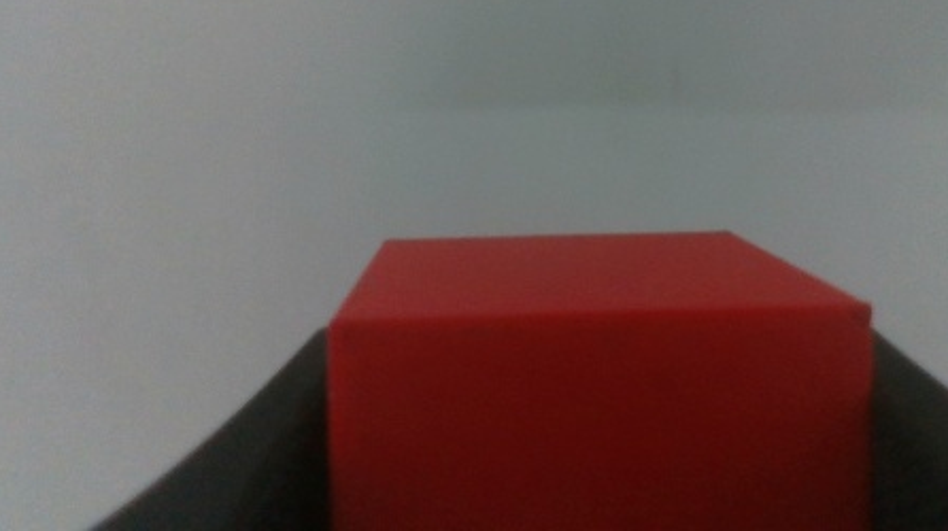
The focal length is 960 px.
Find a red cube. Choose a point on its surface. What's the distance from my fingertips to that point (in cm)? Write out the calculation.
Where the fingertips would meet: pixel (599, 384), depth ≈ 11.9 cm
Red cube: pixel (589, 383), depth ≈ 9.3 cm
Forward = object depth - fingertip depth = 9.3 - 11.9 = -2.6 cm
Right of the fingertips ≈ -0.2 cm
Down from the fingertips ≈ -0.6 cm
Straight-line distance = √(forward² + right² + down²) = √((-2.6)² + (-0.2)² + (-0.6)²) = 2.7 cm
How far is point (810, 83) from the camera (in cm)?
22.3
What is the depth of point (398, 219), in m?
0.212
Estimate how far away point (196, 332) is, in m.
0.207
